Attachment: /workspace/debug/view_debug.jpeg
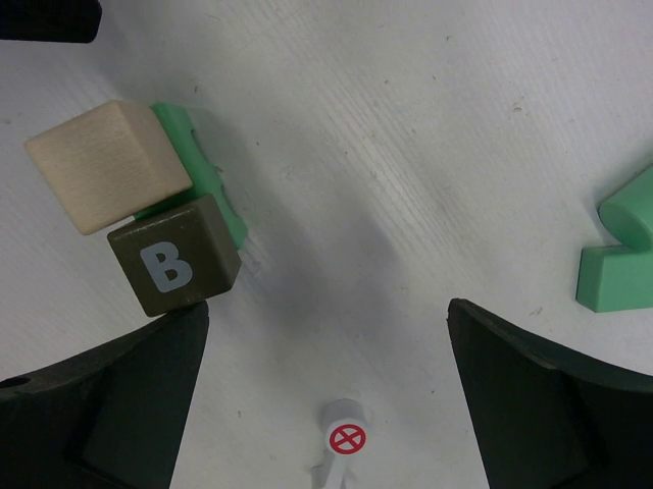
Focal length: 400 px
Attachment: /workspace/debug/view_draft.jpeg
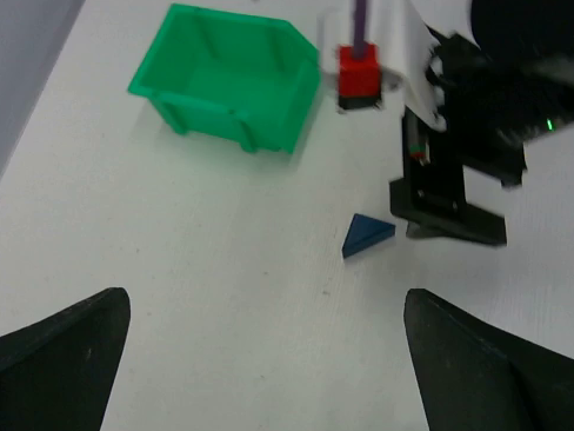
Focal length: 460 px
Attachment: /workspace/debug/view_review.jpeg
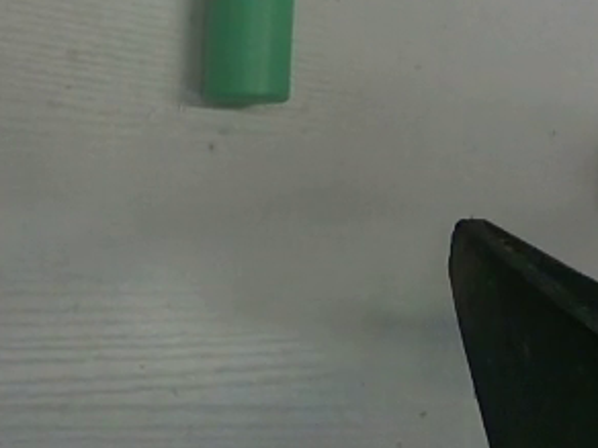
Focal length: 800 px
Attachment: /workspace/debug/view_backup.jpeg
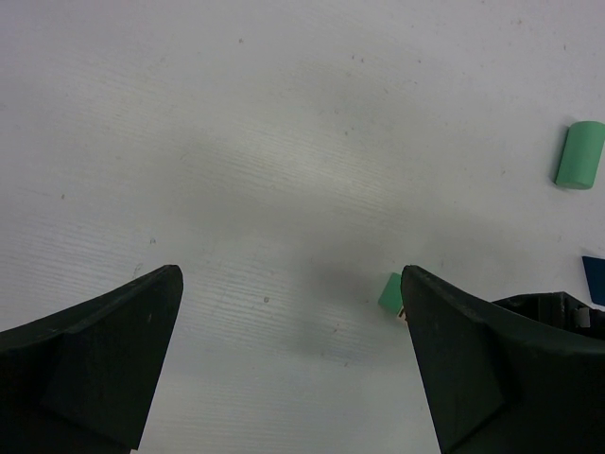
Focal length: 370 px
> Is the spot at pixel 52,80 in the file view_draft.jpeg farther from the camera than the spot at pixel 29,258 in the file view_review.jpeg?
yes
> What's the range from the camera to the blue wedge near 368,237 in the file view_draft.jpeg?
43.6 centimetres
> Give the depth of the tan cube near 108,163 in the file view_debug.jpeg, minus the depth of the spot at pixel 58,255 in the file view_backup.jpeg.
-11.7 centimetres
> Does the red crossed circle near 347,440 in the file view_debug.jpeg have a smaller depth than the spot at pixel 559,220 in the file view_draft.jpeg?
yes
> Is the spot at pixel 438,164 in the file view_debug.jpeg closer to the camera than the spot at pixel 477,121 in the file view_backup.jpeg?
yes
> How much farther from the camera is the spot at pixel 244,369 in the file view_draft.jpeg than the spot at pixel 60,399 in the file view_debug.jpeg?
36.8 centimetres
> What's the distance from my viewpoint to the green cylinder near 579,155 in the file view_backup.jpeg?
34.2 centimetres
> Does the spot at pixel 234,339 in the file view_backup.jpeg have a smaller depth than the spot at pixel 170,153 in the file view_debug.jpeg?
no
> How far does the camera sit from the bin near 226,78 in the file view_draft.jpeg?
57.0 centimetres
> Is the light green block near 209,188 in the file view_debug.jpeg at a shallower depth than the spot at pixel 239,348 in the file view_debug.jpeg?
yes
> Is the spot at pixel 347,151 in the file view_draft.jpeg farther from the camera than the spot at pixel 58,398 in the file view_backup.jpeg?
yes
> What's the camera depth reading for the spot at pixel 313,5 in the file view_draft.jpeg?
59.2 centimetres
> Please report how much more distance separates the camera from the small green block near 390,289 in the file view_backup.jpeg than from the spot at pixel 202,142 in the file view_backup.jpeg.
4.9 centimetres
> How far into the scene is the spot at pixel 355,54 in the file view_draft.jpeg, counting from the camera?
23.4 centimetres
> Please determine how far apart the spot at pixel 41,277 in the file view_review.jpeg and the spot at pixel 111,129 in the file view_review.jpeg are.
5.3 centimetres
